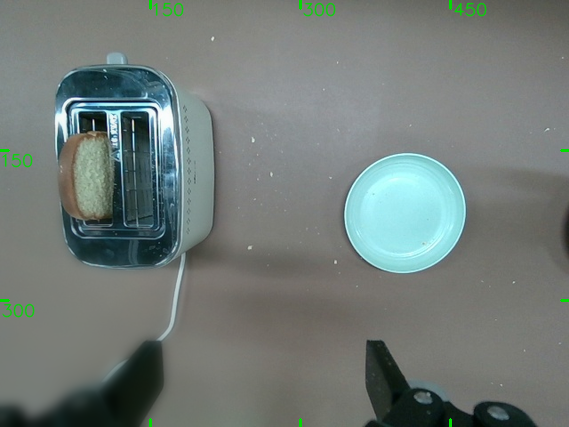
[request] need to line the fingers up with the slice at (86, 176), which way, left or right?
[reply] left
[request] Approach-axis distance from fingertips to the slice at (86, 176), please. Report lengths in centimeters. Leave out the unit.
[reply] 23.6
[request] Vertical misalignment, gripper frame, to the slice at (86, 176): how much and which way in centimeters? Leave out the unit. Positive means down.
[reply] -8.9
